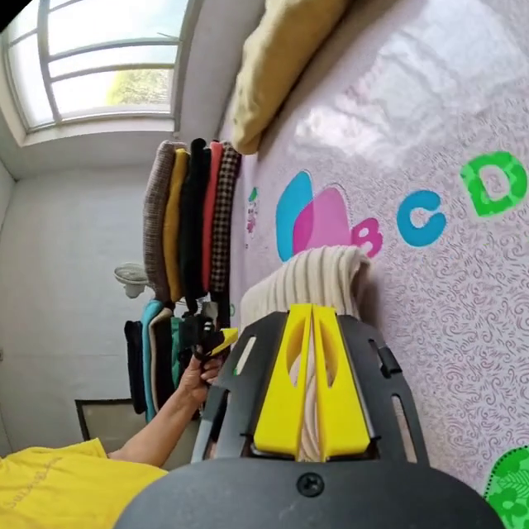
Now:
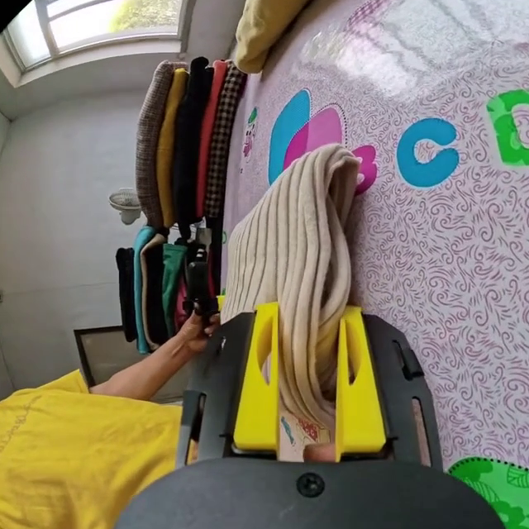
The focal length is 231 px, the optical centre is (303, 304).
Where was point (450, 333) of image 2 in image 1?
[466, 355]
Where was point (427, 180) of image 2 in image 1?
[425, 240]
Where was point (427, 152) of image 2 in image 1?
[421, 218]
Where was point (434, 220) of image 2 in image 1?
[435, 270]
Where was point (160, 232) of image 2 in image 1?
[168, 306]
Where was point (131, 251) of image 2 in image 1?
[138, 324]
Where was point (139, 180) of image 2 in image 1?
[146, 255]
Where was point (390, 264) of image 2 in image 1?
[406, 312]
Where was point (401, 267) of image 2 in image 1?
[416, 312]
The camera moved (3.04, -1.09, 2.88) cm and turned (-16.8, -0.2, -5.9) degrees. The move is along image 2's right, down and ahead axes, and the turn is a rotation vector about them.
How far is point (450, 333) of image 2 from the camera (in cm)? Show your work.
Match in image 1: (466, 355)
Lens distortion: too large to triangulate
Depth by eye ≈ 12.1 cm
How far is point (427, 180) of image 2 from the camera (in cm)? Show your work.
Match in image 1: (425, 240)
Lens distortion: too large to triangulate
Depth by eye ≈ 12.5 cm
